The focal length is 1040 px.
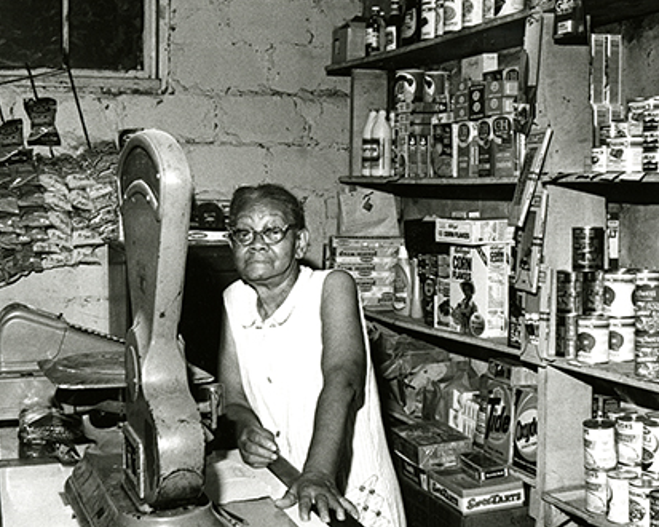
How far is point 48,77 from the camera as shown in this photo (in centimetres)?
502

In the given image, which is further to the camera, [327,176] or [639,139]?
[327,176]

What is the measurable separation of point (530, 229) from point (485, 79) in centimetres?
75

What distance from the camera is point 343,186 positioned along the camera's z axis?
5.43 meters

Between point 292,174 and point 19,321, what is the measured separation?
229 centimetres

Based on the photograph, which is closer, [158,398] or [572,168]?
[158,398]

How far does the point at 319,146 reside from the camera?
5.42 meters

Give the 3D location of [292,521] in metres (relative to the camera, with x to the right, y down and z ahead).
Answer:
(-0.07, 0.49, 1.98)

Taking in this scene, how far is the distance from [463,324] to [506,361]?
31 centimetres

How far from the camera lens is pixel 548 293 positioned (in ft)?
10.9

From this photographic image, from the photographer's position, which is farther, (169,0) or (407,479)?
(169,0)

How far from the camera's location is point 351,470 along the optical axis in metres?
2.91

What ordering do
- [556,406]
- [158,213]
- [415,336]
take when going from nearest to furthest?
[158,213]
[556,406]
[415,336]

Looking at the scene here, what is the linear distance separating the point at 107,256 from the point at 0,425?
2.21 metres

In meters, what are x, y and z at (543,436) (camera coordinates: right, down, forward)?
(0.70, 0.57, 3.38)

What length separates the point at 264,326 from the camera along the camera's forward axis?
308 cm

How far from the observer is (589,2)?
316 centimetres

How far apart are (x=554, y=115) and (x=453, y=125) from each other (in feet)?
2.57

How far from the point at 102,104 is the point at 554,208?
2576 millimetres

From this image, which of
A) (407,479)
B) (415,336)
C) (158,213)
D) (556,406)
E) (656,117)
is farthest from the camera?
(415,336)

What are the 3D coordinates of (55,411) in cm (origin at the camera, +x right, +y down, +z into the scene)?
(-71, 38, 270)

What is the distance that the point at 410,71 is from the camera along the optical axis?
461cm

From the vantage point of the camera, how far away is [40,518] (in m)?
2.01
